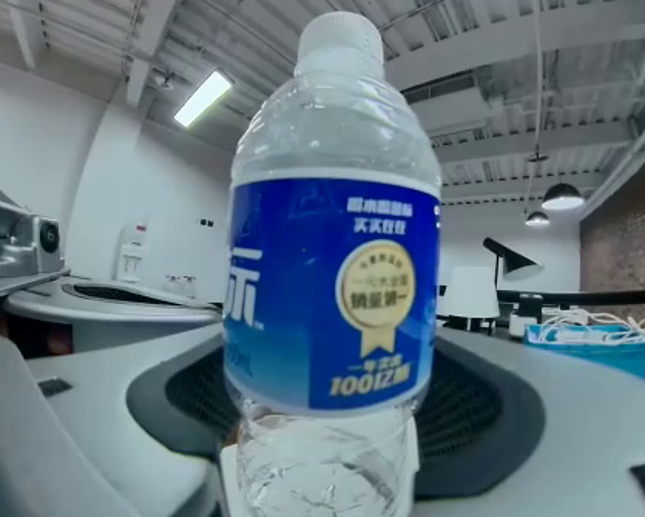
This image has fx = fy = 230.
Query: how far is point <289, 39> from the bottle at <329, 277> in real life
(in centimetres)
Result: 232.3 cm
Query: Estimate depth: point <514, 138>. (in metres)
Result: 2.156 m
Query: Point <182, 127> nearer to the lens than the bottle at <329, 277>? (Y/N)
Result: N
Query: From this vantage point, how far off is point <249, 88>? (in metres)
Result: 2.136 m
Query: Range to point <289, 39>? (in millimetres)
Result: 1430 mm
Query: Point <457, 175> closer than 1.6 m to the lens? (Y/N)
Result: N
